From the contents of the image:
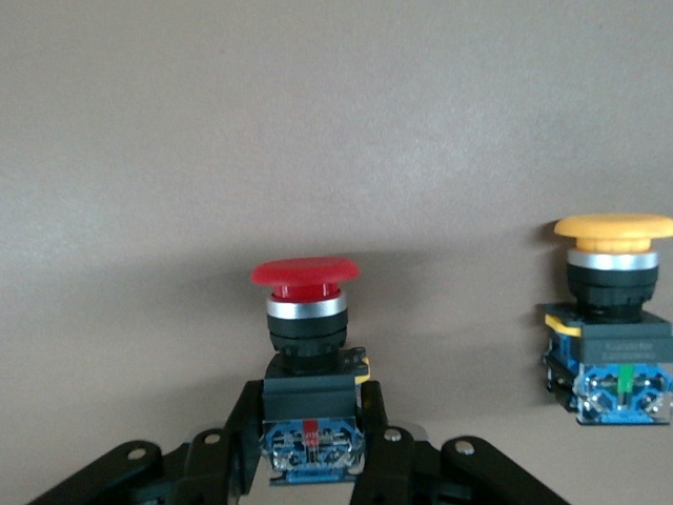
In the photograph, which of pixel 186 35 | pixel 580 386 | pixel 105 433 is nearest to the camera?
pixel 580 386

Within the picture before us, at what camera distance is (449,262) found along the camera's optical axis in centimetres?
17.6

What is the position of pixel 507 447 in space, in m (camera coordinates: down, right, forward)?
(0.087, 0.076, 0.182)

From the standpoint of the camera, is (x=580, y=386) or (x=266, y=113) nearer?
(x=580, y=386)

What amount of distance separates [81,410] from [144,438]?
3.3 centimetres

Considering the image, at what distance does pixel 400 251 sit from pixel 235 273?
0.241ft

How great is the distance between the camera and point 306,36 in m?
0.169

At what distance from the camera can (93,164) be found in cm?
18.0

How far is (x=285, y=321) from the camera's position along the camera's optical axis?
0.140 m

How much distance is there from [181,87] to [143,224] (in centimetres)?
6.2

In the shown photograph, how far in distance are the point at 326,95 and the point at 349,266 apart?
0.249 feet

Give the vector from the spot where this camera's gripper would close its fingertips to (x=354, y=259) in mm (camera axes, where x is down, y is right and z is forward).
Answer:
(-57, 18, 14)

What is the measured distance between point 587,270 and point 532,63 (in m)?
0.087

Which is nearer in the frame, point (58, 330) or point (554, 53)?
point (554, 53)

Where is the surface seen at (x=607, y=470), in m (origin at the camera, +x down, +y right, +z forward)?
(0.097, 0.120, 0.181)

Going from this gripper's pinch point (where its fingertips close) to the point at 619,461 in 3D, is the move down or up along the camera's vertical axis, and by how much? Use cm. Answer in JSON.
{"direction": "down", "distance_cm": 3.3}

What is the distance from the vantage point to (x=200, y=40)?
6.77 inches

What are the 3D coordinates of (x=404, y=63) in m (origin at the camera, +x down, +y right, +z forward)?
(-0.079, 0.027, 0.168)

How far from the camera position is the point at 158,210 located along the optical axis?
181 mm

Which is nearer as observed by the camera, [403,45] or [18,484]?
[403,45]

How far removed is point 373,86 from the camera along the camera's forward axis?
17.0cm

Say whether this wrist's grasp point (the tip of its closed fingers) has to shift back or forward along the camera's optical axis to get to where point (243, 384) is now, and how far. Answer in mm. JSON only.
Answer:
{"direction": "forward", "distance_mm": 23}

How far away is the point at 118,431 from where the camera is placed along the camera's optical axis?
192mm

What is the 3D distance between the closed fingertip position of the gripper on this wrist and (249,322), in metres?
0.046

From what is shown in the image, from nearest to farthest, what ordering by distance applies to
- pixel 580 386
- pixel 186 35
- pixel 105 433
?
pixel 580 386
pixel 186 35
pixel 105 433

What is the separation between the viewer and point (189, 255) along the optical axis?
0.182m
